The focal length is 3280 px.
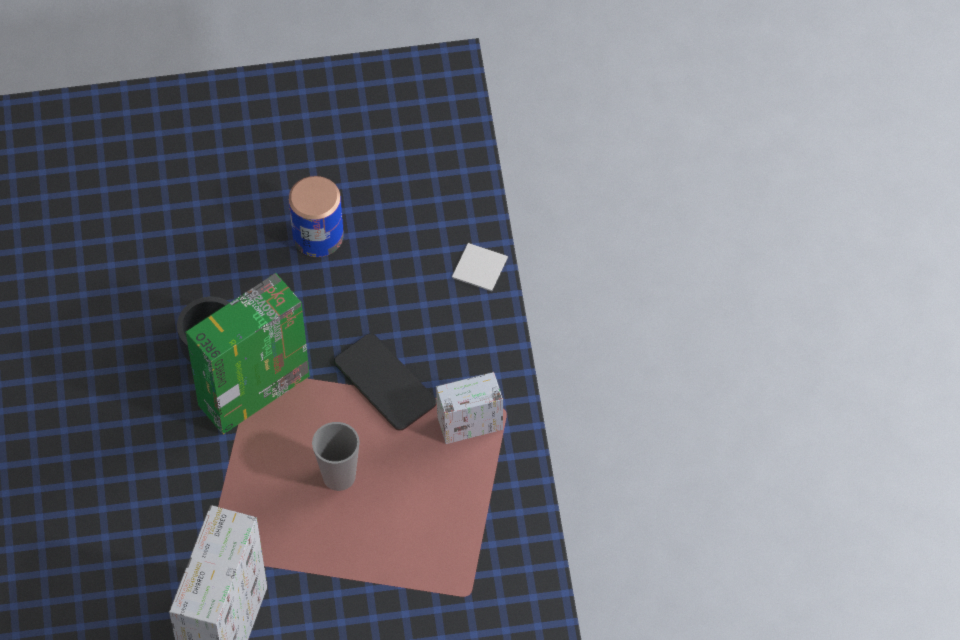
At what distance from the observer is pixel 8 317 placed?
4744 mm

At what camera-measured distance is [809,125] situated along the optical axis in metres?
5.65

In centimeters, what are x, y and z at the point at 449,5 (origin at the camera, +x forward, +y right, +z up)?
(578.9, -5.4, 55.4)

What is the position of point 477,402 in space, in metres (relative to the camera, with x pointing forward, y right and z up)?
(4.563, -0.003, -0.115)

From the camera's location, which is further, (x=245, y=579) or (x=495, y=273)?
(x=495, y=273)

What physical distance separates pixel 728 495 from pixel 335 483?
0.94m

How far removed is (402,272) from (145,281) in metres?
0.37

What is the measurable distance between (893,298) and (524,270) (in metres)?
0.62

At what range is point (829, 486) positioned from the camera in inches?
208.26

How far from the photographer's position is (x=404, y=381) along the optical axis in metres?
4.67

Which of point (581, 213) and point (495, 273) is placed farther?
point (581, 213)

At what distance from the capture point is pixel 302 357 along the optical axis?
15.193 ft

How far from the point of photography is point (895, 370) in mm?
5399

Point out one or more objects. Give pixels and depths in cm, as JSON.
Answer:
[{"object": "can", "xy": [316, 216], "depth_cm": 469.8}, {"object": "tile", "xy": [479, 267], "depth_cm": 477.4}]

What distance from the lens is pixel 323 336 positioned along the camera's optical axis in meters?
4.72

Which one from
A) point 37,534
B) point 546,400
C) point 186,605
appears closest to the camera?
point 186,605

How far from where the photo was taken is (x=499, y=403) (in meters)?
4.57

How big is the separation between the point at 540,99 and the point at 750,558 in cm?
94.6
